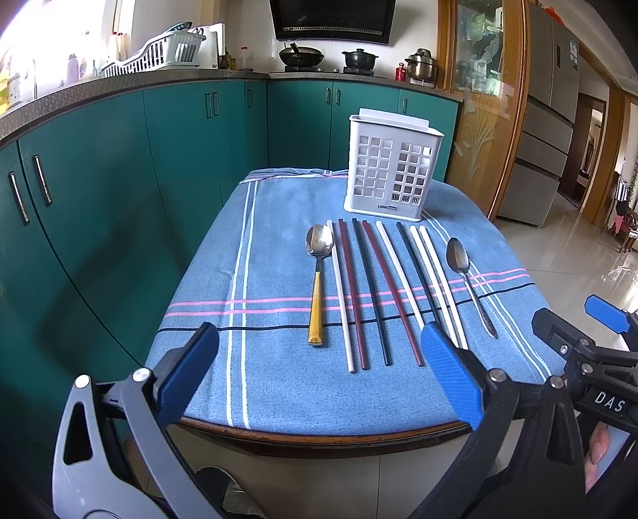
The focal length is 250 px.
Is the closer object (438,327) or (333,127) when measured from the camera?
(438,327)

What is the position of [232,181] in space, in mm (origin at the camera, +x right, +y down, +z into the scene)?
(-408, -338, 1070)

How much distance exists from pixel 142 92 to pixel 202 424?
26.73 inches

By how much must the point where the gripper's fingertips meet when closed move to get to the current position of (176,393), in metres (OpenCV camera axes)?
(-0.049, 0.013, -0.067)

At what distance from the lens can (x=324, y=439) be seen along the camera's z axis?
146 mm

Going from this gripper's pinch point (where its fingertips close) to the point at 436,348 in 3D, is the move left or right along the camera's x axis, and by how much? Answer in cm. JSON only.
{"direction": "right", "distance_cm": 5.0}

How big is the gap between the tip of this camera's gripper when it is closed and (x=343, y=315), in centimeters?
11.7

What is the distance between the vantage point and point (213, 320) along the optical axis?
0.23 m

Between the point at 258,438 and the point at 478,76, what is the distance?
5.832ft

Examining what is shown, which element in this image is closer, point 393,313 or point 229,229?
point 393,313

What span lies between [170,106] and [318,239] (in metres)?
0.62

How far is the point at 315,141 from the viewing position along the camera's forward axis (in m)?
1.49

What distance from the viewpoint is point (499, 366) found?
0.18 m

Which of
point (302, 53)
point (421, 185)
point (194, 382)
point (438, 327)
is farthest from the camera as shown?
point (302, 53)

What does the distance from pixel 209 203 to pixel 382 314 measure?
0.84m

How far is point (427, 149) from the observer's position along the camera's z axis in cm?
31.6

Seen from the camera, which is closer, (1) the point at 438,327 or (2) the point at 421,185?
(1) the point at 438,327

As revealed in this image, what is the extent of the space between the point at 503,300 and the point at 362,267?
0.665 ft

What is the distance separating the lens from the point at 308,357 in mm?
204

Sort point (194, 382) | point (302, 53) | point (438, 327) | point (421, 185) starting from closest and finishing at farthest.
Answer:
1. point (194, 382)
2. point (438, 327)
3. point (421, 185)
4. point (302, 53)

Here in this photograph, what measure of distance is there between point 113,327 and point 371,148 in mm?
658

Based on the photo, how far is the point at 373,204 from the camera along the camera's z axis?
39.2 cm

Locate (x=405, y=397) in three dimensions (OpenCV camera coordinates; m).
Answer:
(0.072, 0.120, 0.170)

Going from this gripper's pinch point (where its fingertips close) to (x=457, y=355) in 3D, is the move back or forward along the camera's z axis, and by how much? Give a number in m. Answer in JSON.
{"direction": "back", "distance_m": 0.054}

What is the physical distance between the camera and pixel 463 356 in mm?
76

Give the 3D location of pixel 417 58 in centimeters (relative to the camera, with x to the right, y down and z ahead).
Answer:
(72.5, -143.9, 127.8)

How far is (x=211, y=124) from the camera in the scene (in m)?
0.78
